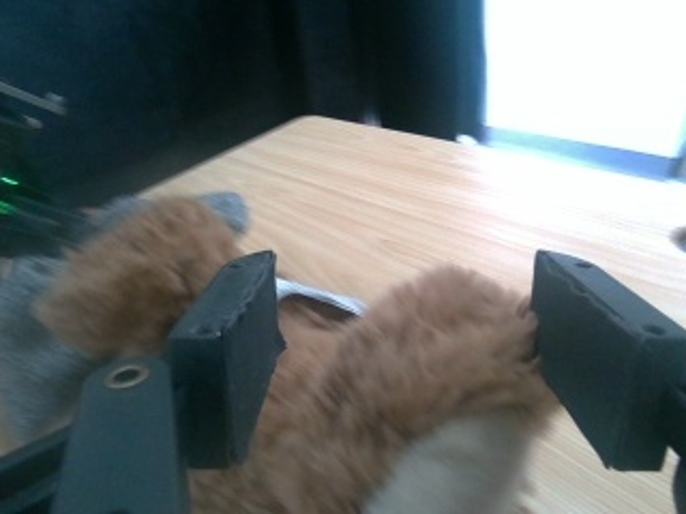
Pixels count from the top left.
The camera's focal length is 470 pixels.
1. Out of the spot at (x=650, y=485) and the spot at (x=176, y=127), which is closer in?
spot at (x=650, y=485)
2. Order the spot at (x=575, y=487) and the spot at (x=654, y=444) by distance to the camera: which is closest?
spot at (x=654, y=444)
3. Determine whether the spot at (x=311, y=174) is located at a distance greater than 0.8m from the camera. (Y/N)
N
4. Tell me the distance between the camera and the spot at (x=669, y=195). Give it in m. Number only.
0.401
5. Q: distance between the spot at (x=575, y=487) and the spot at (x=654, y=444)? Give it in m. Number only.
0.180
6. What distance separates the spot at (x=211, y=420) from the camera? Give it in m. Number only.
0.072
